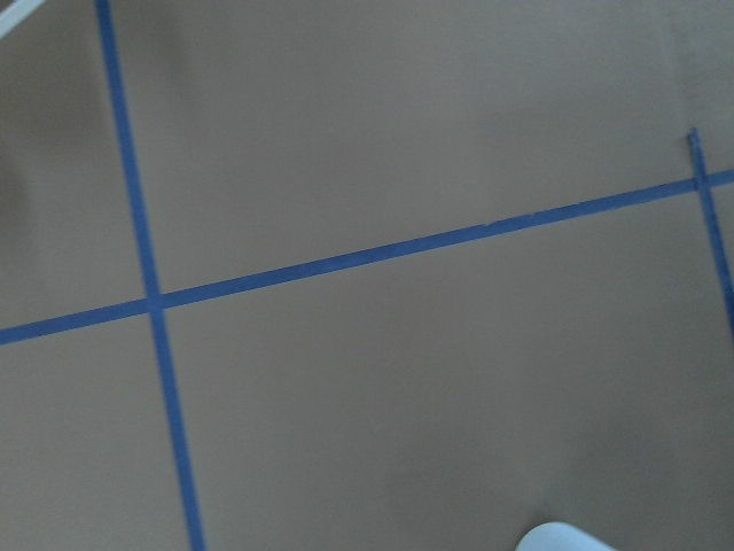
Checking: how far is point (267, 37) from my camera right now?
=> about 38.8 cm
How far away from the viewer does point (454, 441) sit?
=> about 38.0 cm
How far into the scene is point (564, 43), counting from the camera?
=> about 40.0 cm
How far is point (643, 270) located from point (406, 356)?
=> about 18.7 cm
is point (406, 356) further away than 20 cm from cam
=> yes
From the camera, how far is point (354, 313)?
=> about 38.1 cm
